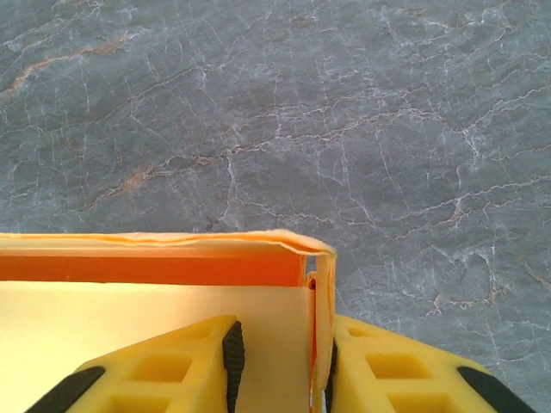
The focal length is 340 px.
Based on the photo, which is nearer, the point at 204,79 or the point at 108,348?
the point at 108,348

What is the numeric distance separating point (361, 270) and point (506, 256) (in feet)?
0.271

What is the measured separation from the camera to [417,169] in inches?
7.93

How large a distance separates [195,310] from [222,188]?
0.124 metres

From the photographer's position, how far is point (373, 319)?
187 millimetres

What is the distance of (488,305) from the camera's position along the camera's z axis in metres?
0.185

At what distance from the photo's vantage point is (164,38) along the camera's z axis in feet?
0.750

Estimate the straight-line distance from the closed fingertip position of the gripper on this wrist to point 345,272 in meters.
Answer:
0.106

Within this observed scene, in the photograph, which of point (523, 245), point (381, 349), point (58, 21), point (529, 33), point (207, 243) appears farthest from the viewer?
point (58, 21)

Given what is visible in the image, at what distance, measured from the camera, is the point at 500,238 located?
0.627ft

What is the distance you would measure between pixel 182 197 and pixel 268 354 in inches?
5.53

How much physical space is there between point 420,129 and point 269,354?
0.567 ft

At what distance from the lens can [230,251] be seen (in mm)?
90

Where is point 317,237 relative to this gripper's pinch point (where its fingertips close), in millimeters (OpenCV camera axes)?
(22, -15, 104)

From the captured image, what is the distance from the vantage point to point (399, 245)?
193 mm

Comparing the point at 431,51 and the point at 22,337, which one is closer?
the point at 22,337

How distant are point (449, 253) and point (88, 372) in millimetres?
186

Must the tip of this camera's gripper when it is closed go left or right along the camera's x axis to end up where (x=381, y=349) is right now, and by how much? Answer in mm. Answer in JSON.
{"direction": "right", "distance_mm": 21}

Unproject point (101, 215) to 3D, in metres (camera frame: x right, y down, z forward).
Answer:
(-0.110, 0.007, 0.207)

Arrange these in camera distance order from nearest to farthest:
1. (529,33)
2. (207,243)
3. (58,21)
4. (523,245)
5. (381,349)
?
(381,349)
(207,243)
(523,245)
(529,33)
(58,21)

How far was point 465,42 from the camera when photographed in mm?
216

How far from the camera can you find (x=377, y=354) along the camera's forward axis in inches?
2.71

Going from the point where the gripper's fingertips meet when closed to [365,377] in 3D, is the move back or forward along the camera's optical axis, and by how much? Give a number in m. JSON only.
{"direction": "back", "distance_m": 0.033}

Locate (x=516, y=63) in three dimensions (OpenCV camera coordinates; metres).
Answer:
(0.151, -0.089, 0.211)

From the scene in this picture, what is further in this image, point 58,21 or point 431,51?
point 58,21

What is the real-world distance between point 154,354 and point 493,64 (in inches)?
9.72

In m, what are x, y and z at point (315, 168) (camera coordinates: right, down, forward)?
(0.022, -0.022, 0.205)
